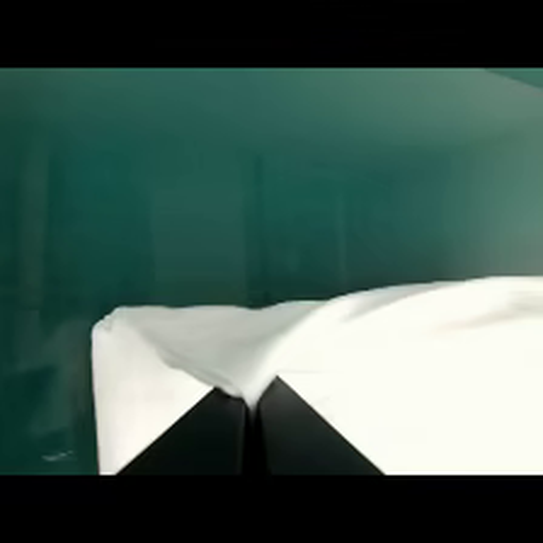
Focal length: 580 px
Q: How far is the point at (15, 115) from me, looking through this camera? Roughly is fine.
A: approx. 25 centimetres
